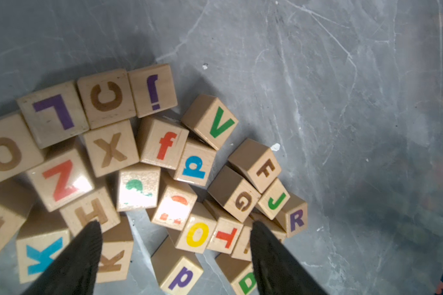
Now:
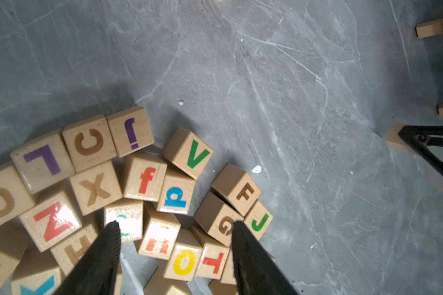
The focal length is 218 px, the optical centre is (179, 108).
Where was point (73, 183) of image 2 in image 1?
[87, 140]
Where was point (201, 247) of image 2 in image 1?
[216, 220]
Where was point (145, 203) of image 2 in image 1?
[162, 170]
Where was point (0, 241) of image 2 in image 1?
[5, 196]
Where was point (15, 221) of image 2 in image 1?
[22, 176]
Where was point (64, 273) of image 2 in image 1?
[72, 236]
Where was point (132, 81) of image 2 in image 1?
[154, 35]
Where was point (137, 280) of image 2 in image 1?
[145, 248]
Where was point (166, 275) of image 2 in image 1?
[178, 245]
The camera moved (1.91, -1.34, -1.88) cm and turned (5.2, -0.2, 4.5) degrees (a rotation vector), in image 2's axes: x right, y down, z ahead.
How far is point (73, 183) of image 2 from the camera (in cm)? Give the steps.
In image 1: (87, 140)
Lens distortion: small, but non-square pixels can throw off triangulation
Estimated depth ≈ 15.0 cm
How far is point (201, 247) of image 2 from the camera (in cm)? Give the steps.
In image 1: (216, 220)
Lens distortion: small, but non-square pixels can throw off triangulation
Estimated depth ≈ 19.5 cm
